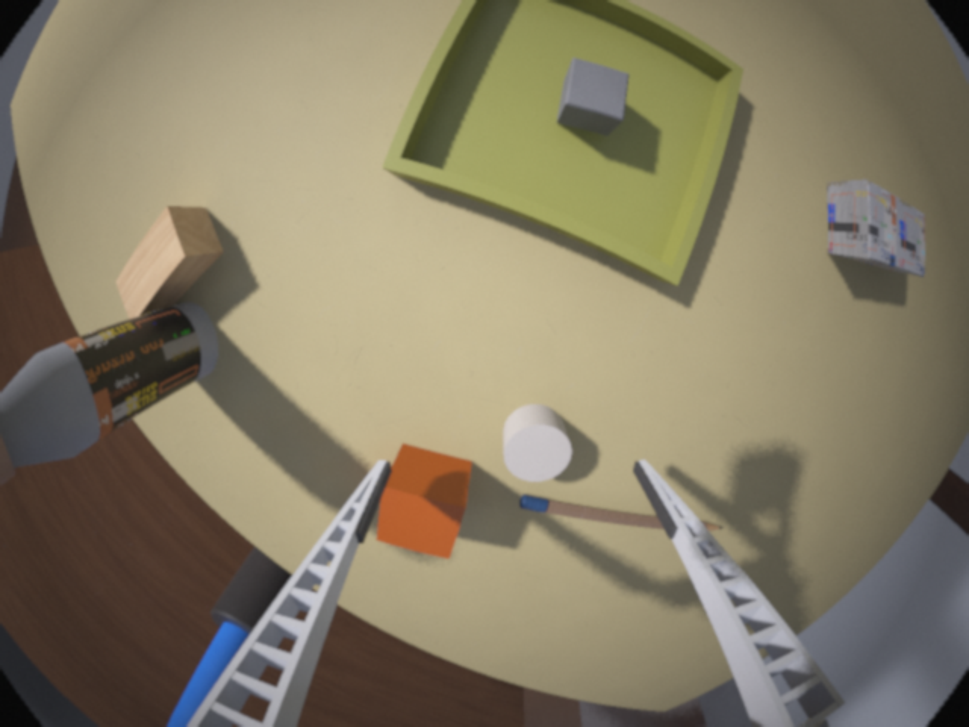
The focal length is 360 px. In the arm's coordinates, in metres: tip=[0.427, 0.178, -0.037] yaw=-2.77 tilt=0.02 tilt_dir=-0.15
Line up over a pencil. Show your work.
Pencil: pixel (594, 512)
Going straight down, the gripper lands at: (513, 446)
Gap right in the image ≈ 0.048 m
Gap up in the image ≈ -0.054 m
Image right, in the arm's axes = (cos(yaw), sin(yaw)) = (cos(-2.77), sin(-2.77)) = (-0.932, -0.363)
Image up, in the arm's axes = (-sin(yaw), cos(yaw)) = (0.363, -0.932)
Move = gap right × image right + gap up × image up = 0.048 × (-0.932, -0.363) + (-0.054) × (0.363, -0.932) = (-0.064, 0.033) m
New position = tip + move = (0.427, 0.178) + (-0.064, 0.033) = (0.363, 0.211) m
Distance to move = √((-0.064)² + 0.033²) = 0.072 m
Lined up before moving (within 0.02 m)? 0.072 ≥ 0.02, so no
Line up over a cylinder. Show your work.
Cylinder: pixel (536, 443)
Going straight down, the gripper lands at: (513, 446)
Gap right in the image ≈ 0.010 m
Gap up in the image ≈ 0.001 m
Image right, in the arm's axes = (cos(yaw), sin(yaw)) = (cos(-2.77), sin(-2.77)) = (-0.932, -0.363)
Image up, in the arm's axes = (-sin(yaw), cos(yaw)) = (0.363, -0.932)
Move = gap right × image right + gap up × image up = 0.010 × (-0.932, -0.363) + 0.001 × (0.363, -0.932) = (-0.009, -0.005) m
New position = tip + move = (0.427, 0.178) + (-0.009, -0.005) = (0.418, 0.173) m
Distance to move = √((-0.009)² + (-0.005)²) = 0.010 m
Lined up before moving (within 0.02 m)? 0.010 < 0.02, so yes
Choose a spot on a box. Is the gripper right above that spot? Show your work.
Box: pixel (856, 237)
Going straight down, the gripper lands at: (513, 446)
Gap right in the image ≈ 0.186 m
Gap up in the image ≈ 0.111 m
Image right, in the arm's axes = (cos(yaw), sin(yaw)) = (cos(-2.77), sin(-2.77)) = (-0.932, -0.363)
Image up, in the arm's axes = (-sin(yaw), cos(yaw)) = (0.363, -0.932)
Move = gap right × image right + gap up × image up = 0.186 × (-0.932, -0.363) + 0.111 × (0.363, -0.932) = (-0.133, -0.171) m
New position = tip + move = (0.427, 0.178) + (-0.133, -0.171) = (0.294, 0.007) m
Distance to move = √((-0.133)² + (-0.171)²) = 0.217 m
Lined up (within 0.02 m)? 0.217 ≥ 0.02, so no
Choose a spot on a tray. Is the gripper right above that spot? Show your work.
Tray: pixel (571, 170)
Going straight down, the gripper lands at: (513, 446)
Gap right in the image ≈ 0.023 m
Gap up in the image ≈ 0.116 m
Image right, in the arm's axes = (cos(yaw), sin(yaw)) = (cos(-2.77), sin(-2.77)) = (-0.932, -0.363)
Image up, in the arm's axes = (-sin(yaw), cos(yaw)) = (0.363, -0.932)
Move = gap right × image right + gap up × image up = 0.023 × (-0.932, -0.363) + 0.116 × (0.363, -0.932) = (0.021, -0.116) m
New position = tip + move = (0.427, 0.178) + (0.021, -0.116) = (0.448, 0.062) m
Distance to move = √(0.021² + (-0.116)²) = 0.118 m
Lined up (within 0.02 m)? 0.118 ≥ 0.02, so no
